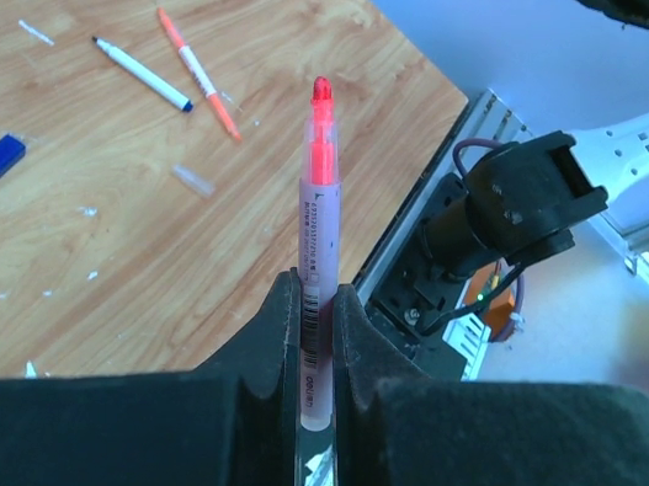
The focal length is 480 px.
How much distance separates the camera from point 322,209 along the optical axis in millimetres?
122

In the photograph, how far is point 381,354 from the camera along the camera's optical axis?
90 mm

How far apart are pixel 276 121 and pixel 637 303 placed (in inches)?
20.57

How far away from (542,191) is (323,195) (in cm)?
26.4

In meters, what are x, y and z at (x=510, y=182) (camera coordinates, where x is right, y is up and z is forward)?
(0.132, 0.043, 0.340)

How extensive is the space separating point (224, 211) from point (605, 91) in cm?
51.4

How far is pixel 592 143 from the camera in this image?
0.353 meters

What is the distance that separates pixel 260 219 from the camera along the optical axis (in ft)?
1.206

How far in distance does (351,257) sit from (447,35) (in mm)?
390

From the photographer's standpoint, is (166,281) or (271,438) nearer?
(271,438)

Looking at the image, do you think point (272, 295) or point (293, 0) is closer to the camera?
point (272, 295)

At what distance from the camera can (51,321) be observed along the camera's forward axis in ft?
0.872

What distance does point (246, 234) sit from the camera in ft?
1.168

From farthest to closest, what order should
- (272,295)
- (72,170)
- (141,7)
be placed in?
(141,7) → (72,170) → (272,295)

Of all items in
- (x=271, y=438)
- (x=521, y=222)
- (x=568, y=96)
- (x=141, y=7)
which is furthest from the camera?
(x=568, y=96)

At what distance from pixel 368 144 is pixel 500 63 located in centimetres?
27.7

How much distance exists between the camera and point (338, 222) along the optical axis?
12.7 cm

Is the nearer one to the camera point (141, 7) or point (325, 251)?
point (325, 251)

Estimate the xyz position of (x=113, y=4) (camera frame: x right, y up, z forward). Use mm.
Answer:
(-171, 193, 380)

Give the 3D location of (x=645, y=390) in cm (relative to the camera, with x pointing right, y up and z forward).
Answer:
(36.4, -16.7, 54.5)

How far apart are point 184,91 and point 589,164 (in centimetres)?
31.2

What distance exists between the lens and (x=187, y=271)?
32.0 cm

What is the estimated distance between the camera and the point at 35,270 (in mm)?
272
